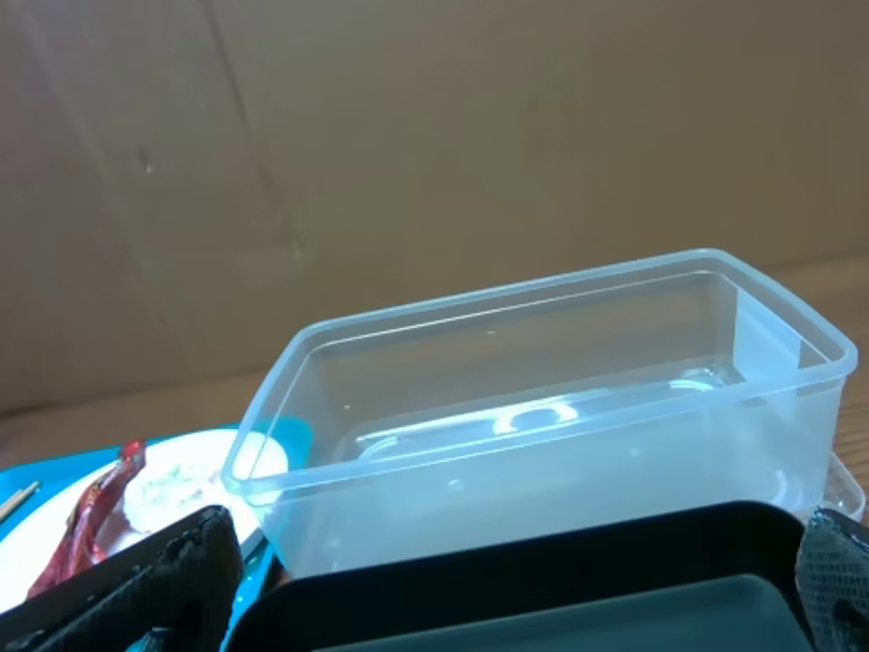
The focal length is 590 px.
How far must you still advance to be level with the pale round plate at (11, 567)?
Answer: Approximately 198mm.
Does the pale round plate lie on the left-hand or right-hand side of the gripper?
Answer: Left.
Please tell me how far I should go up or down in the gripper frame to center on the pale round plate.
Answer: Down by 223mm.
